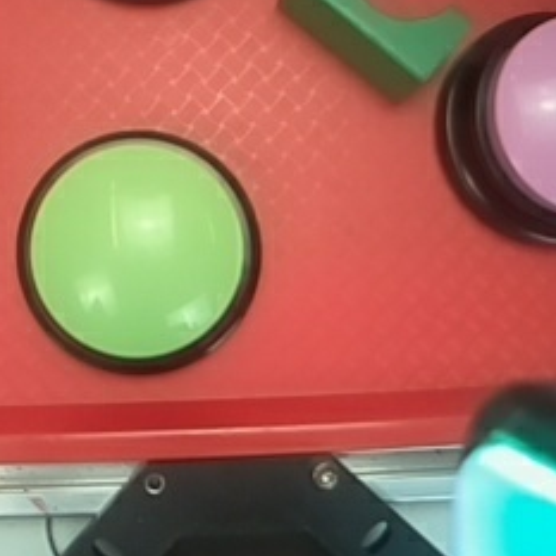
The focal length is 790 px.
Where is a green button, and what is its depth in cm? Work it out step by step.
Pixel: (139, 242)
Endpoints: (22, 251), (256, 251)
Apparent size = 256 - 22 = 234 px
Physical size ~ 7.6 cm
Depth = focal length * physical size / apparent size = 790 * 7.6 / 234 = 25.7 cm
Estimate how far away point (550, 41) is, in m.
0.262
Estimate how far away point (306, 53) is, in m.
0.294
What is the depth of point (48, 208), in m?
0.255
